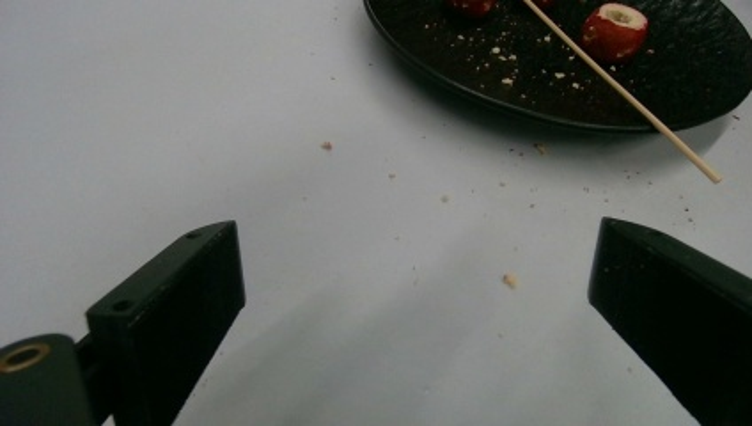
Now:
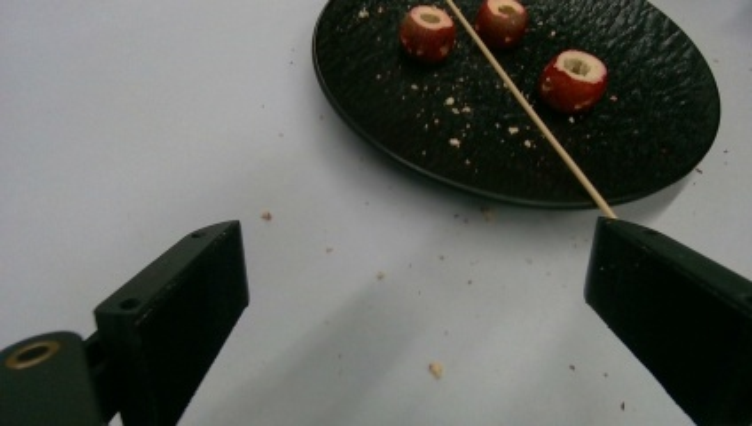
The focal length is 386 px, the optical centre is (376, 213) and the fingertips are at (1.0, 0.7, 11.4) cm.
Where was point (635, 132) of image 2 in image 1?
[676, 77]
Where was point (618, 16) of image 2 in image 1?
out of view
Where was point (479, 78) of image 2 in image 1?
[520, 34]
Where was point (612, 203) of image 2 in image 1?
[670, 128]
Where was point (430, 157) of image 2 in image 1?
[487, 89]
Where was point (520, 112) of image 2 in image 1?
[564, 61]
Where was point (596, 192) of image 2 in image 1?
[654, 117]
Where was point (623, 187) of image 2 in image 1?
[676, 117]
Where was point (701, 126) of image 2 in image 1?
[741, 70]
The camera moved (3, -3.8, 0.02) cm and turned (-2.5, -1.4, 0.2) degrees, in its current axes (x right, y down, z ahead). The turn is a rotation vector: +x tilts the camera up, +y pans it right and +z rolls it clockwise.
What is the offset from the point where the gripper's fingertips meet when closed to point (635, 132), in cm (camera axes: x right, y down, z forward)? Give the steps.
Match in image 1: (676, 77)
Lens distortion: small
Corrected for the turn = (676, 77) rotated by (2.5, 1.4, -0.2) degrees = (696, 54)
Parallax in y = 54 - 132 = -78 px
Pixels from centre = 54 - 213 = -159 px
Depth = (focal length × move down - pixels from centre × move ahead) / parallax = (386 × (-3.8) - (-159) × 0.02) / (-78) = (-1466.8 - (-3.18)) / (-78) = -1463.62 / (-78) = 18.8 cm
Right of the camera ≈ 12.8 cm
Down from the camera ≈ -4.0 cm
From the fingertips = (right, down, depth) - fingertips = (12.8, -4.0, 18.8) - (1.0, 0.7, 11.4) = (11.8, -4.7, 7.4) cm
Between the fingers? no
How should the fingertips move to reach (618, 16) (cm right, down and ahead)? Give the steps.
Match in image 1: out of view, so can't triangulate
Depth ≈ 23.2 cm
Right of the camera ≈ 14.7 cm
Down from the camera ≈ -11.9 cm
From the fingertips = (right, down, depth) - fingertips = (14.7, -11.9, 23.2) - (1.0, 0.7, 11.4) = (13.7, -12.6, 11.8) cm
Between the fingers? no
